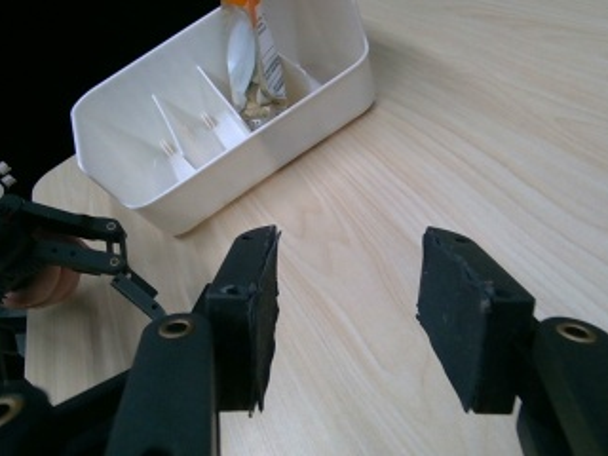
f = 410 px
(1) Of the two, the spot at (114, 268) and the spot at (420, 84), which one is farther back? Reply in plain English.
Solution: Farther: the spot at (420, 84)
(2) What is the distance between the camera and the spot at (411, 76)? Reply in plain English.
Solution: Maybe 0.359 m.
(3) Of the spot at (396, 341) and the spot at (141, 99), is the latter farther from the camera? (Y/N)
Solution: Y
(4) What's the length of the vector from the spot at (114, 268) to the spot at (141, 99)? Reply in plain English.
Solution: About 0.212 m apart.
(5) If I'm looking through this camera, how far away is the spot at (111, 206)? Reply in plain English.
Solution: Roughly 0.422 m from the viewpoint.
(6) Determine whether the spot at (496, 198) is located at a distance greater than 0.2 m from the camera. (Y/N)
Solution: Y
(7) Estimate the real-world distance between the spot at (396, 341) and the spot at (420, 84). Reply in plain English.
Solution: Roughly 0.227 m.
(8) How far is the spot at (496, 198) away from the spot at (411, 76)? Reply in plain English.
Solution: Looks like 0.159 m.
